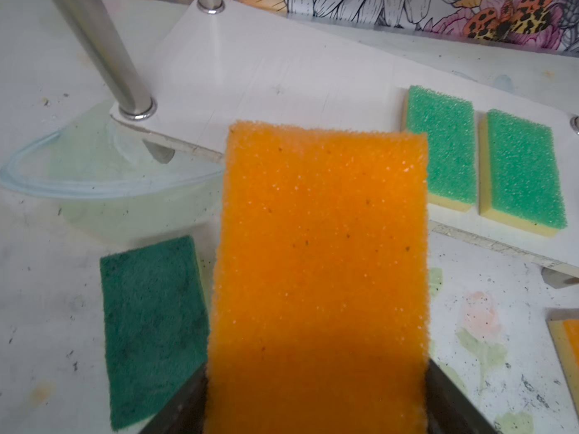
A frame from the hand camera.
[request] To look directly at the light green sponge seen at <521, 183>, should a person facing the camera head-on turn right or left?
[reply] left
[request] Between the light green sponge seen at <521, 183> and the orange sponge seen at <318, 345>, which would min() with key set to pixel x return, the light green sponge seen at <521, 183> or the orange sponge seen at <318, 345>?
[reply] the orange sponge
